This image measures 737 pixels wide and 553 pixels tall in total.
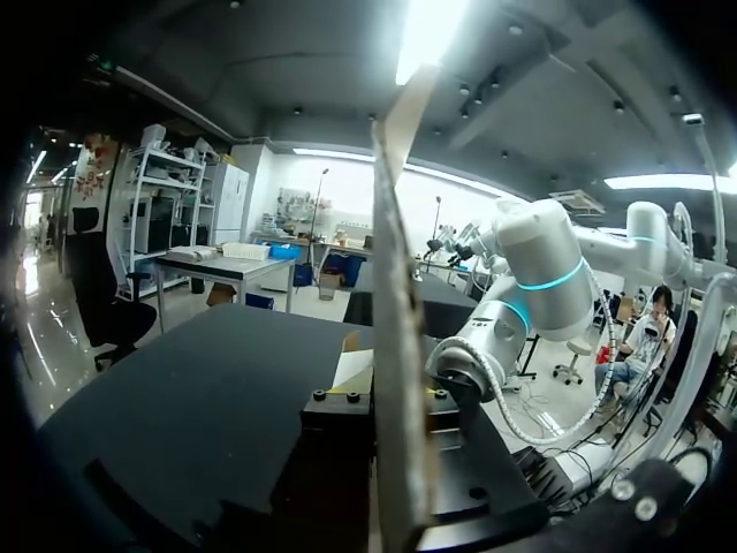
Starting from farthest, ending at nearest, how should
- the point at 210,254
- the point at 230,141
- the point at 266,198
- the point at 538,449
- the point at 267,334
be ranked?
the point at 266,198
the point at 230,141
the point at 210,254
the point at 538,449
the point at 267,334

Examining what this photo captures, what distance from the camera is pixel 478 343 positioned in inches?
11.17

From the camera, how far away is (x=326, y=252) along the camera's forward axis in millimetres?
4202

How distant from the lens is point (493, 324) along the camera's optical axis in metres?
0.30

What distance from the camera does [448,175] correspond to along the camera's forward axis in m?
4.38

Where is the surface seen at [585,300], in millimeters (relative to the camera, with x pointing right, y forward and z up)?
(270, 232, -20)

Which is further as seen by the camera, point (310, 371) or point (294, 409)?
point (310, 371)

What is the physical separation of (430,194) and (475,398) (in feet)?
15.84

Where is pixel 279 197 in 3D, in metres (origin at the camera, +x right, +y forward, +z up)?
(-2.000, 4.341, 1.744)

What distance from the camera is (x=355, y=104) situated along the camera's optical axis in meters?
3.15

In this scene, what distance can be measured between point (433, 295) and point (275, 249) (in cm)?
126.3

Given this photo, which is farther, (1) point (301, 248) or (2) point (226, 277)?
(1) point (301, 248)

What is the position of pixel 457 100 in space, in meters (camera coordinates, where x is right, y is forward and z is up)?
(1.126, 2.613, 2.647)

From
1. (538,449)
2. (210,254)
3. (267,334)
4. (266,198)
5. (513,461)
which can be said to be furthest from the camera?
(266,198)

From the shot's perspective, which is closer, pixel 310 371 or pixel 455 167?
pixel 310 371

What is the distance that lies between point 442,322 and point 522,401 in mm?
1155

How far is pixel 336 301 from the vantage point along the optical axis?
3478mm

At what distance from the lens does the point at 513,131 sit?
2928 millimetres

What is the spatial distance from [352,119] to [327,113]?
48.4 cm

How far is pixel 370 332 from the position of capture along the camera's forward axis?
68.9 centimetres

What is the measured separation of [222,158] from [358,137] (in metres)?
2.36

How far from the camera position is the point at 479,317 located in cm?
32.8

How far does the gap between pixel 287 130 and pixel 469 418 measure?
16.015ft
